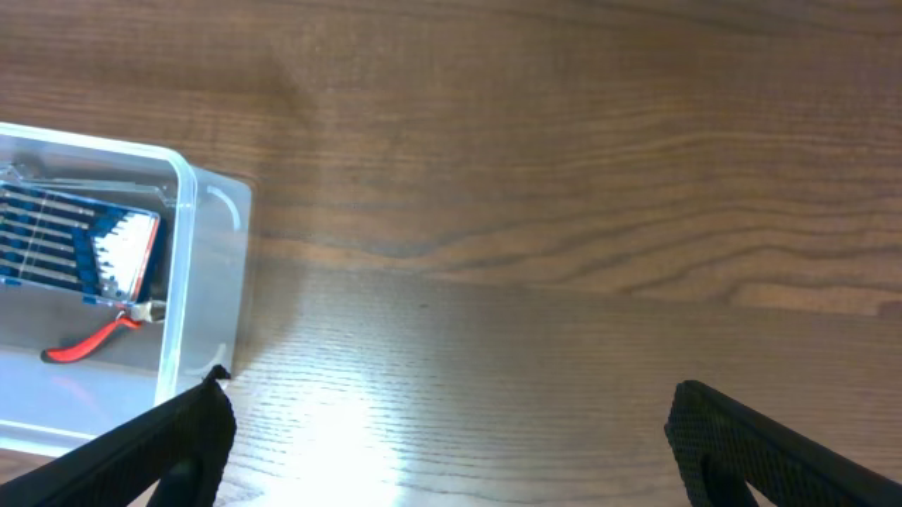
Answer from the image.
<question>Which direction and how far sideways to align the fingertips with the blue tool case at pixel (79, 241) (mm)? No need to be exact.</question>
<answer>Looks like 279 mm left.</answer>
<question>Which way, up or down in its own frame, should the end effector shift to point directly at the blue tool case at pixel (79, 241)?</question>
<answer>It's down.</answer>
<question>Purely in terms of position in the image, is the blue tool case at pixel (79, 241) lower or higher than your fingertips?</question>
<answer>The blue tool case at pixel (79, 241) is higher in the image.</answer>
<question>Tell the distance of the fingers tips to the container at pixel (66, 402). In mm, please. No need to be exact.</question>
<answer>It's 418 mm.</answer>
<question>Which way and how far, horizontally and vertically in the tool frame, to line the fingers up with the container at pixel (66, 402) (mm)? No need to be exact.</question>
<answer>Shift 308 mm left and 191 mm down.</answer>
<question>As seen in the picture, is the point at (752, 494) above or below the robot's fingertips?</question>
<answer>The point at (752, 494) appears below the robot's fingertips in the picture.</answer>
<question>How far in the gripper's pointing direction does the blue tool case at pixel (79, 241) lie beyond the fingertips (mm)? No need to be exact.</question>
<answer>240 mm in the pointing direction.</answer>
